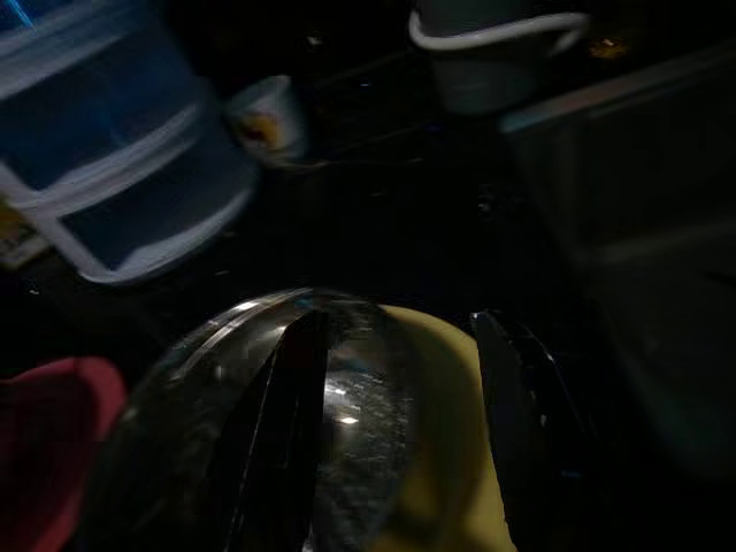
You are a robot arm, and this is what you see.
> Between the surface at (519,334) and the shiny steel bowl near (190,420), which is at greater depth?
The shiny steel bowl near (190,420)
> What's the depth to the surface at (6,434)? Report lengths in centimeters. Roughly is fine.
Approximately 29 cm
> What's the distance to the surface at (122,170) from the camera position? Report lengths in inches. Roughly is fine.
Approximately 16 in
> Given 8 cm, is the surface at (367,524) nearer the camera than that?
No
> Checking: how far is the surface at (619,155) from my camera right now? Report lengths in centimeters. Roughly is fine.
Approximately 47 cm
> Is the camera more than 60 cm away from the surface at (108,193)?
No
